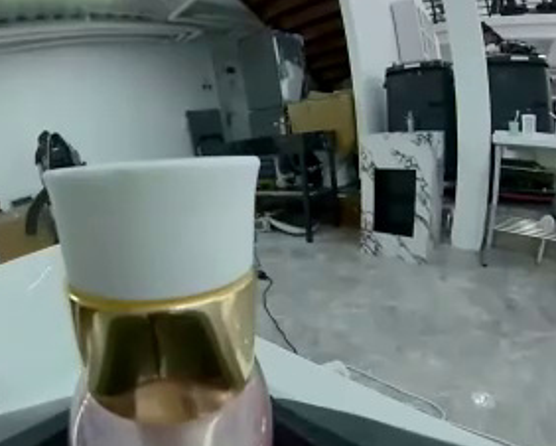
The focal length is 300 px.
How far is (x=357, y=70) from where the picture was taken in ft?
8.282

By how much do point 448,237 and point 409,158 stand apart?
0.862m

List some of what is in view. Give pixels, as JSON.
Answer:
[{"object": "pink bottle", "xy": [158, 407]}]

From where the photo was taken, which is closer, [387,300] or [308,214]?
[387,300]

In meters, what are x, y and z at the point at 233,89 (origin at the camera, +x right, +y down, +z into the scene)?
(-0.664, -2.278, 4.909)

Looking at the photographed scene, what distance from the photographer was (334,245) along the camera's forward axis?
2353 millimetres

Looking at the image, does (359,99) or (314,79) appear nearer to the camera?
(359,99)

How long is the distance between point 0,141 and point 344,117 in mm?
3566

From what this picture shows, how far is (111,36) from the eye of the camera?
309.9cm

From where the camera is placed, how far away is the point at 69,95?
114.42 inches

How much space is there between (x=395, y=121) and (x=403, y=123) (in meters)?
0.069

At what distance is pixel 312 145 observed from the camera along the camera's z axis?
2.420m

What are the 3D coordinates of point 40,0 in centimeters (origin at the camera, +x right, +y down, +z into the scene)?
(-236.3, -258.4, 220.2)

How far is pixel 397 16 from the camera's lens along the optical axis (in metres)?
3.045

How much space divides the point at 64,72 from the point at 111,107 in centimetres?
75.5

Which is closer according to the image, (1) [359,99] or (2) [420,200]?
(2) [420,200]

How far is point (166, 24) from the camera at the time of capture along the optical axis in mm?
3360

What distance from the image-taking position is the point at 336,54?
405.9cm
